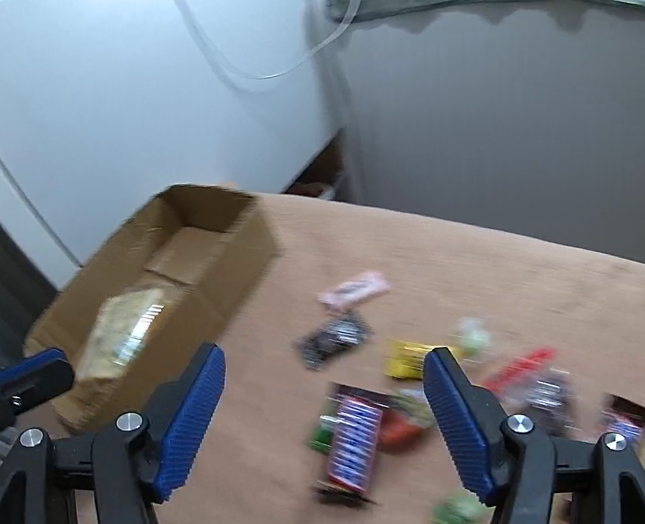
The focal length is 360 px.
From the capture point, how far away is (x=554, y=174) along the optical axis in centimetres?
59.9

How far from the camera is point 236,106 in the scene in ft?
1.743

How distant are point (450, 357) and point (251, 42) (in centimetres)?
59.2

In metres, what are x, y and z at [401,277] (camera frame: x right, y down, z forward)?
(0.066, 0.013, 0.293)

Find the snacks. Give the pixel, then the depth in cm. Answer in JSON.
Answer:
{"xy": [352, 441], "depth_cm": 19.3}

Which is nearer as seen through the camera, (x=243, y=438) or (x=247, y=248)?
(x=243, y=438)

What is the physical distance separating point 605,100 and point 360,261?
553 millimetres

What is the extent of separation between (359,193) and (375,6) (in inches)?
19.56

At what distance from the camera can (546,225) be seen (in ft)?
2.269

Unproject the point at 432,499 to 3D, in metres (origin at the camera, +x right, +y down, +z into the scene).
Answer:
(0.066, 0.141, 0.172)

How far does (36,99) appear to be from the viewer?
0.888 ft

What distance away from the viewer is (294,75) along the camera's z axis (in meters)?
0.625

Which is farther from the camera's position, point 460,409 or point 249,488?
point 249,488

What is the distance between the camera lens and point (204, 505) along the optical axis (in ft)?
0.647

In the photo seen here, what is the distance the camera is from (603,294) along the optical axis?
221mm

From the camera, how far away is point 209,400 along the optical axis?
100 mm

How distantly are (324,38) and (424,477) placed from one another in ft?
2.445

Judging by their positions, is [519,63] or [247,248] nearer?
[247,248]
